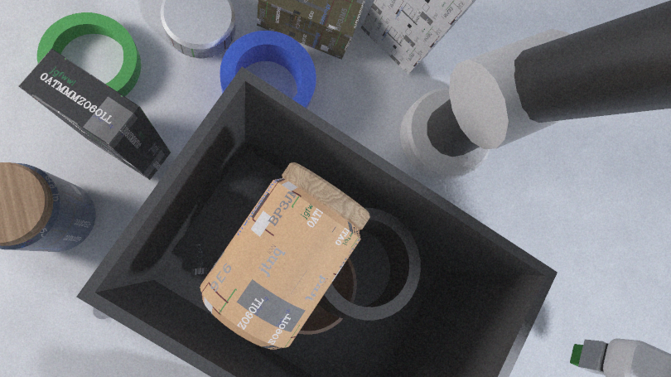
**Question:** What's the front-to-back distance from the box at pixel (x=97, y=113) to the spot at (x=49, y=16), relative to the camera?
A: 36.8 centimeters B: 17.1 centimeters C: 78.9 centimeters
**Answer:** B: 17.1 centimeters

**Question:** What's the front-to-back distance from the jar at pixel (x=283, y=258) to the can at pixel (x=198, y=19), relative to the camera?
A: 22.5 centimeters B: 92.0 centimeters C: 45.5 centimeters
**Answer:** A: 22.5 centimeters

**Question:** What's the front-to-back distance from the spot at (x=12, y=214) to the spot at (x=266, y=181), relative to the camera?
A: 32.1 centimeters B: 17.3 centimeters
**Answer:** B: 17.3 centimeters

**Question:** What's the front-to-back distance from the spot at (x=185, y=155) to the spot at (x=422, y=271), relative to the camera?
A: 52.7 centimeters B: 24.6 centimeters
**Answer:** B: 24.6 centimeters

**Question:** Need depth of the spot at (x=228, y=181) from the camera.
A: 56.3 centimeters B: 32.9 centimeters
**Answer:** A: 56.3 centimeters

